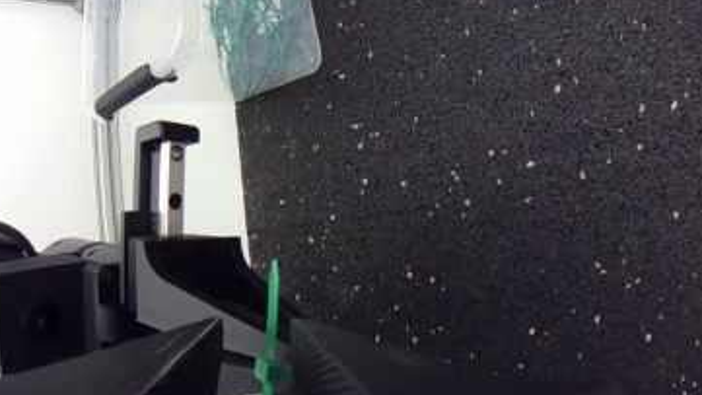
### please estimate depth for the spot at pixel (315, 28)
(in cm) Reply in plain English.
41.8 centimetres.

### hey which is further back, the spot at pixel (210, 290) or the spot at pixel (10, 43)
Reply in plain English.
The spot at pixel (10, 43) is further.

### How much extra distance from the camera does the spot at pixel (317, 197) have compared with the spot at pixel (247, 37) (cm)? Reply in plain English.
Close to 8.9 centimetres.

